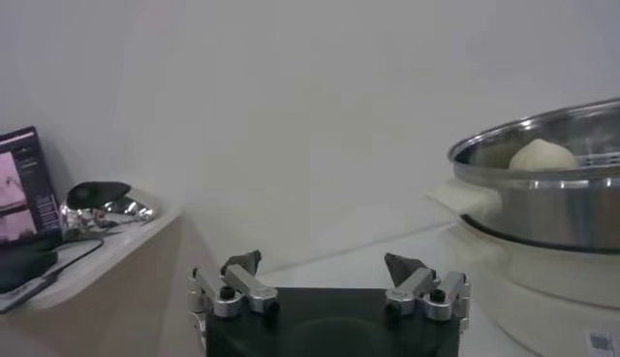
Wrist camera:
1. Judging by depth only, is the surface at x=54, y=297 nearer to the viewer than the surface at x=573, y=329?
nope
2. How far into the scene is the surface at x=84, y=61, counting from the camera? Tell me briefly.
663 millimeters or so.
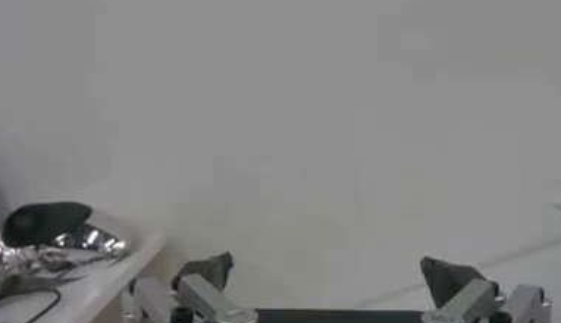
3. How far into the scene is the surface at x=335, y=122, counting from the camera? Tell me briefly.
682 millimeters or so.
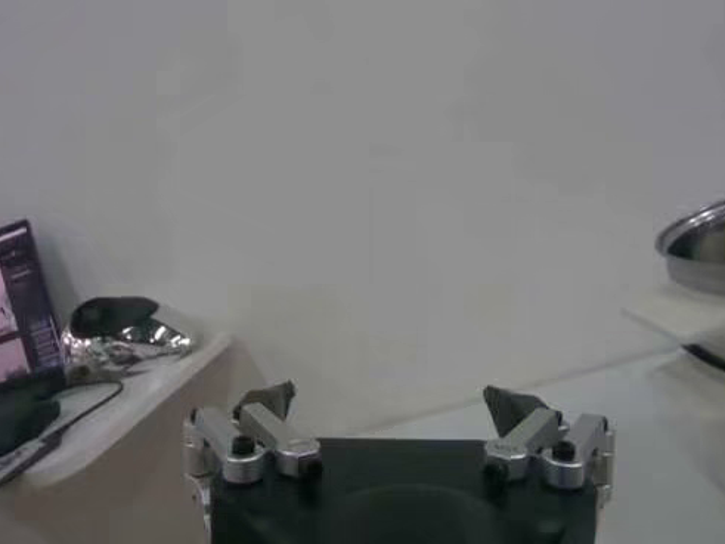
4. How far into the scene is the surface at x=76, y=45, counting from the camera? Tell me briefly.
691 millimeters or so.
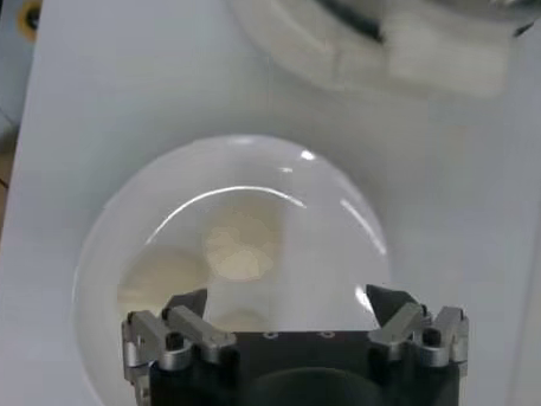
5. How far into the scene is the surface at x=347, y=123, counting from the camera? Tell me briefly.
423 millimeters or so.
